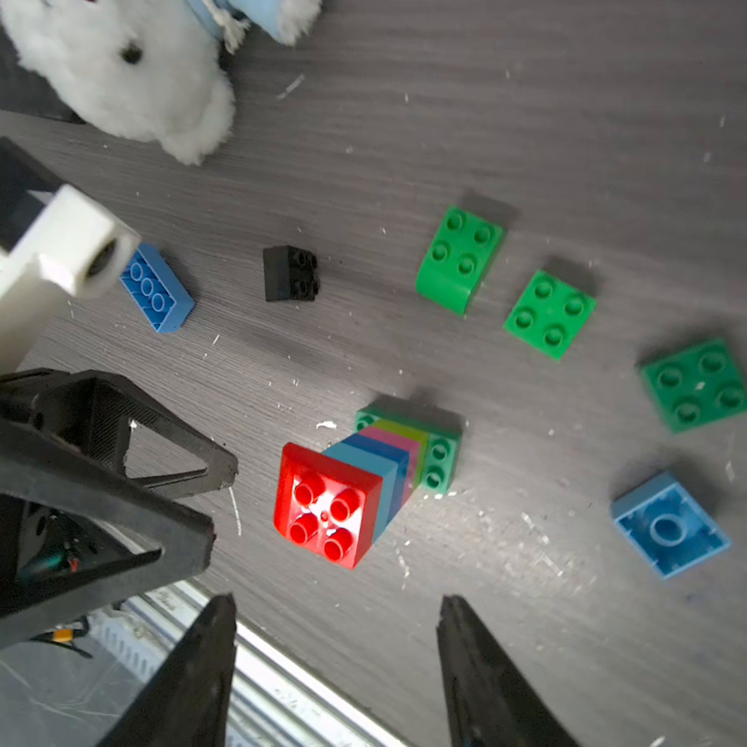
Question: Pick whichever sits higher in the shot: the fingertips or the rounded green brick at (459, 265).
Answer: The rounded green brick at (459, 265).

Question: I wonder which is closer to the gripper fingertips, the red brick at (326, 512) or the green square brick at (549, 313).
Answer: red brick

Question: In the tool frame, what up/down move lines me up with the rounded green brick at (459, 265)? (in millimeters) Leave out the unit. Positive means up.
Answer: 37

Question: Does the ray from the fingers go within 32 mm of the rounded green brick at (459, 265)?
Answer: No.

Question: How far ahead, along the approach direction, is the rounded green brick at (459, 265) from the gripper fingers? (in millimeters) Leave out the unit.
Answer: 164

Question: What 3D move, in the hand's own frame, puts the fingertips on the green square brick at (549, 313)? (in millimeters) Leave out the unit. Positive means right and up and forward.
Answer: (101, 21, 140)

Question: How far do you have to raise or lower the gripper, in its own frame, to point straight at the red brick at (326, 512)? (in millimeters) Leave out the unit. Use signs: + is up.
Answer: -33

